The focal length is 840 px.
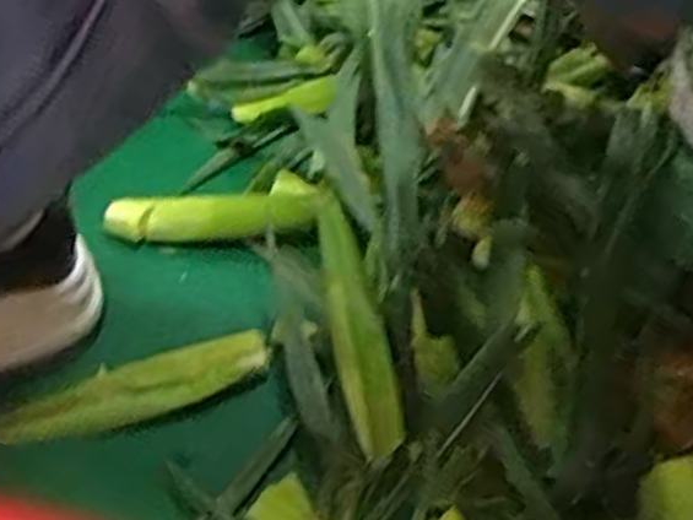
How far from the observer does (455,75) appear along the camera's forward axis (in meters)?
0.581

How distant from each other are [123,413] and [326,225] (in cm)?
17.3

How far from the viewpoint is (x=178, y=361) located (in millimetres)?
530

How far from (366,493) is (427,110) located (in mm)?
262

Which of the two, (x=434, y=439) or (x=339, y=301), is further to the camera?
(x=339, y=301)

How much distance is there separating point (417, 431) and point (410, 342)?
59 millimetres

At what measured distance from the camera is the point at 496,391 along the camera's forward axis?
1.489ft

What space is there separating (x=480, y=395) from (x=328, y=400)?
0.091 metres

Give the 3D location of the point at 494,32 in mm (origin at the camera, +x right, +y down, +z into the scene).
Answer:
(104, -159, 586)

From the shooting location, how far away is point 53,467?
495 mm

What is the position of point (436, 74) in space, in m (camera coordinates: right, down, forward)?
(0.063, -0.131, 0.591)

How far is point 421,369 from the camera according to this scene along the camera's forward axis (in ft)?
1.628

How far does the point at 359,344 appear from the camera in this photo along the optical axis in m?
0.497

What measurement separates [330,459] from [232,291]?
15.8 cm

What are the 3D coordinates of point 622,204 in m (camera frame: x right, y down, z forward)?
(0.150, -0.030, 0.453)

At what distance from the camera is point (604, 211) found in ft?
1.487

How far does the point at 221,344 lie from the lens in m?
0.532

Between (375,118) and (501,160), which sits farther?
(375,118)

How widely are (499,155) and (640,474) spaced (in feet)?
0.692

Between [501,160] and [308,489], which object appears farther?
[501,160]

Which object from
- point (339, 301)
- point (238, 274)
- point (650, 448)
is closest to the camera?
point (650, 448)

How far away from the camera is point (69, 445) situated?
19.70 inches

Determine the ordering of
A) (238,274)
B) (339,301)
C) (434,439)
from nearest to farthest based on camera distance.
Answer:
(434,439)
(339,301)
(238,274)
